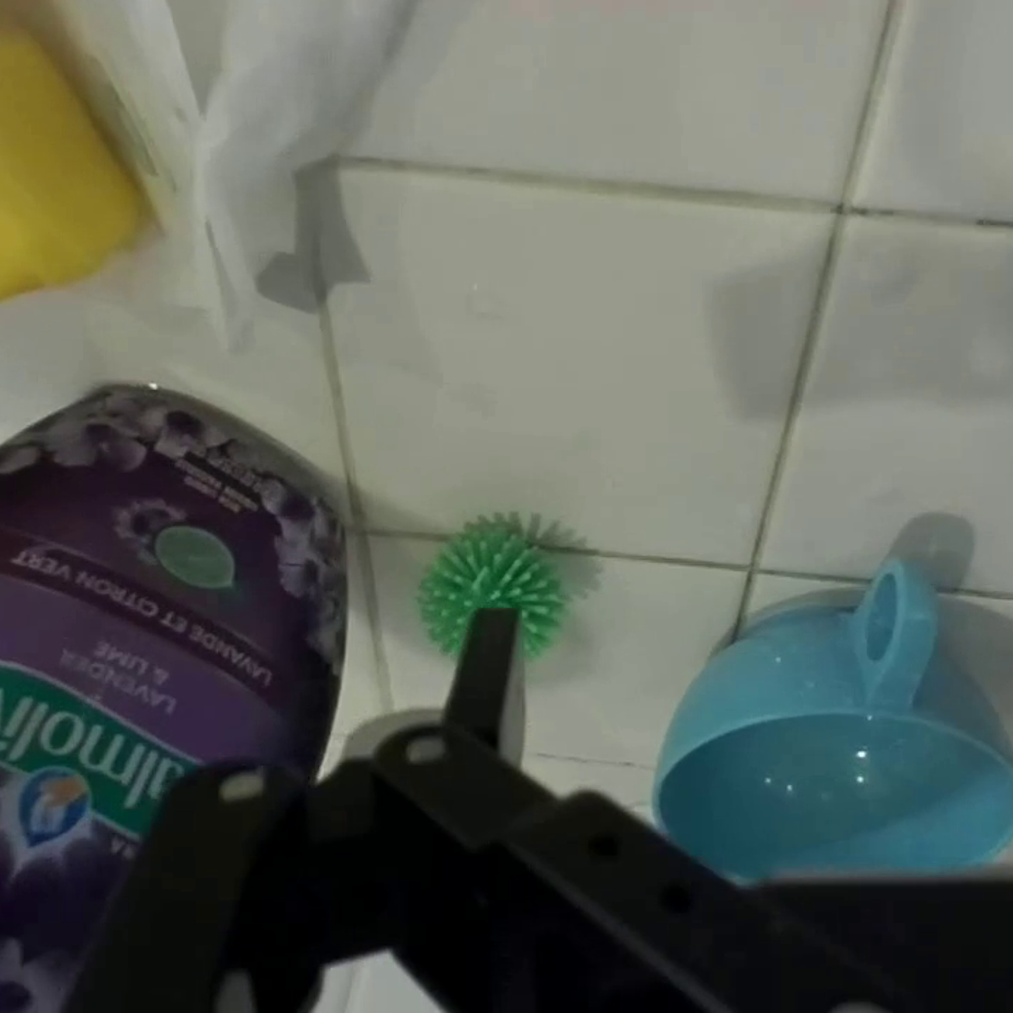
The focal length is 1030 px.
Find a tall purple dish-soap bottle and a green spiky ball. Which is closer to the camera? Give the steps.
Tall purple dish-soap bottle: at (85, 645), depth ~ 20.9 cm
Green spiky ball: at (491, 571), depth ~ 26.1 cm
Compare the depths: 20.9 < 26.1
Answer: tall purple dish-soap bottle
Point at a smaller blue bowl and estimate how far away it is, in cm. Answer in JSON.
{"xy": [835, 764], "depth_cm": 31.8}
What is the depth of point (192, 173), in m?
0.184
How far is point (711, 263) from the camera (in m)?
0.217
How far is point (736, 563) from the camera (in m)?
0.283
